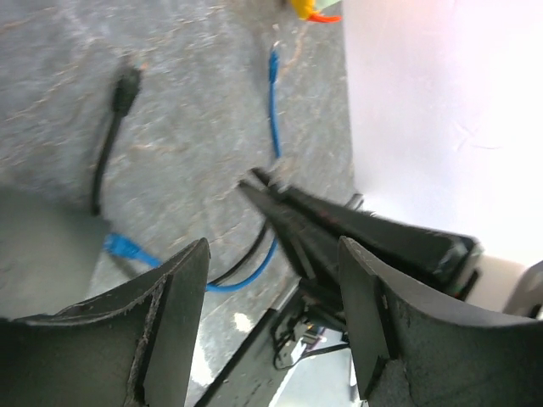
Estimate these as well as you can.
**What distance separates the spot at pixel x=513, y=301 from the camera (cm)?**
That's 15.3 cm.

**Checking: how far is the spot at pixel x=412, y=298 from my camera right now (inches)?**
Estimated at 3.2 in.

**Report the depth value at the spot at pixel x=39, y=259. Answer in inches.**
Close to 6.8 in.

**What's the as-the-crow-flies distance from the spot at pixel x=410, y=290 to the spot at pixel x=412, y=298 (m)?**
My estimate is 0.006 m.

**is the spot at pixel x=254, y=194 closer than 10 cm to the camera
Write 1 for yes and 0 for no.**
0

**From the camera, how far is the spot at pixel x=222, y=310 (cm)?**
I'd say 35.1 cm.

